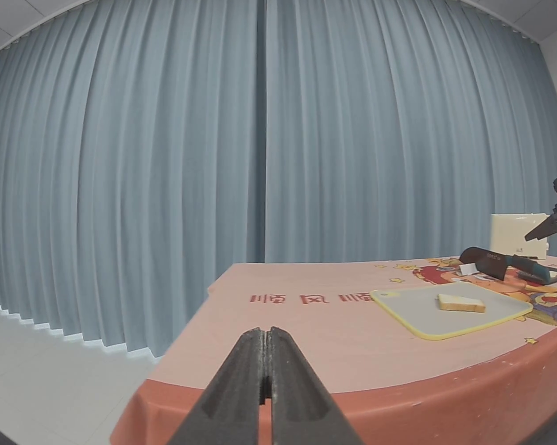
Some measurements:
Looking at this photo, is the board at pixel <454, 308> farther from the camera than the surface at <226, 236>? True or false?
false
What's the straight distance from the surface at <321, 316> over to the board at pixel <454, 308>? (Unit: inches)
~8.6 in
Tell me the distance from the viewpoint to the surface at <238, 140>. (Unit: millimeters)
~1176 mm
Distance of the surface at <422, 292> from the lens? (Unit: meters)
~0.408 m
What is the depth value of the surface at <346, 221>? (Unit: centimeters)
~121.7 cm
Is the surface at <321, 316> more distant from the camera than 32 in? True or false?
false
